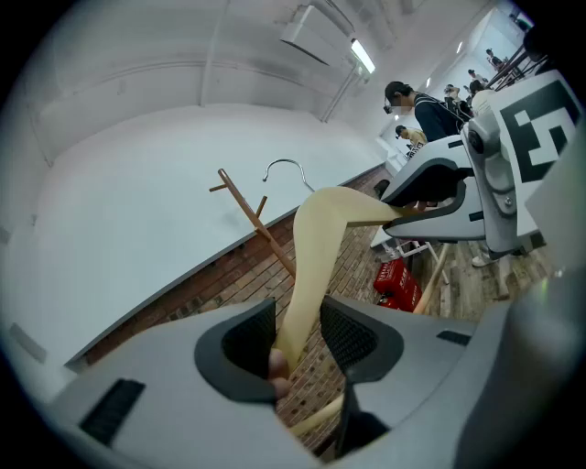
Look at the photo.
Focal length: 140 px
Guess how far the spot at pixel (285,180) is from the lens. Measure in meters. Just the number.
0.99
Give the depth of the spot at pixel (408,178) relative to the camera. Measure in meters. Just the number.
0.11
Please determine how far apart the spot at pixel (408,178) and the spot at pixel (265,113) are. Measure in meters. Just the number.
2.08
